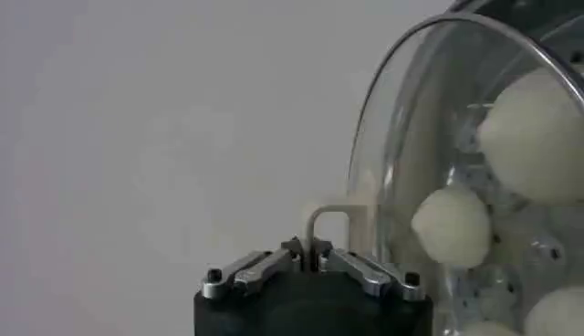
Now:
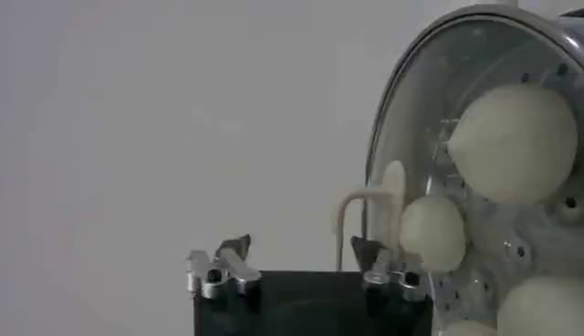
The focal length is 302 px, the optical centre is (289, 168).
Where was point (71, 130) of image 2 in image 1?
[85, 111]
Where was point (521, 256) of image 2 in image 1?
[555, 258]
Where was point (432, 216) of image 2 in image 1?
[454, 210]
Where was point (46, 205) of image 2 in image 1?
[63, 186]
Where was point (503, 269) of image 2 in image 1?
[532, 271]
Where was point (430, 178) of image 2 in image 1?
[453, 168]
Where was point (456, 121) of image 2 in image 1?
[488, 107]
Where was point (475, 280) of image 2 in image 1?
[499, 280]
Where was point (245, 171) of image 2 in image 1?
[257, 155]
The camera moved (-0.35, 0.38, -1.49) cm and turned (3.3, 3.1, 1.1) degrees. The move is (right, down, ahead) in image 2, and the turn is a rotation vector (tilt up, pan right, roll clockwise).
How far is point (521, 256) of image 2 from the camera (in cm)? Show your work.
Match in image 1: (555, 258)
Lens distortion: small
Corrected for the turn = (555, 258) rotated by (-3.3, -3.1, -1.1) degrees = (533, 268)
Disparity in x = 533 − 521 = 12 px
Pixels from centre = 533 − 289 = 244 px
Depth = (focal length × move right − pixels from centre × move ahead) / disparity = (302 × (-0.35) − 244 × (-1.49)) / 12 = (-105.7 − (-363.56)) / 12 = 257.86 / 12 = 21.5 cm
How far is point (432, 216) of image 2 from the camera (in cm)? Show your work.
Match in image 1: (454, 210)
Lens distortion: small
Corrected for the turn = (454, 210) rotated by (-3.3, -3.1, -1.1) degrees = (436, 224)
Disparity in y = 224 − 216 = 8 px, too small to triangulate
Depth ≈ 28.0 cm
